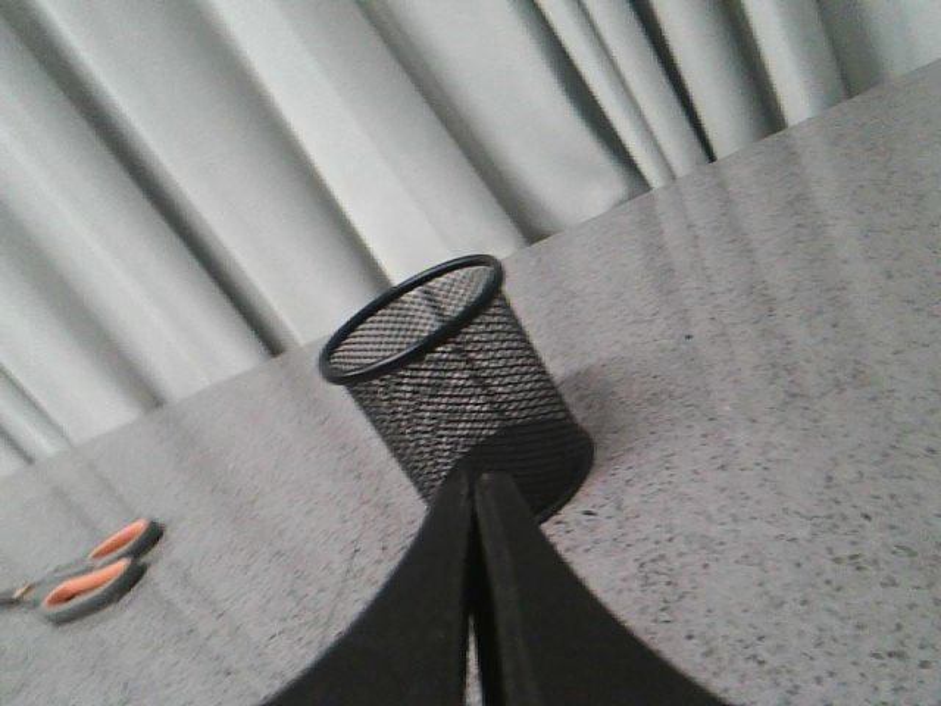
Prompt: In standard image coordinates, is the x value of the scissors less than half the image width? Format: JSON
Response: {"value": "yes"}

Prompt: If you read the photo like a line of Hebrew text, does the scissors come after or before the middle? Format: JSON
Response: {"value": "after"}

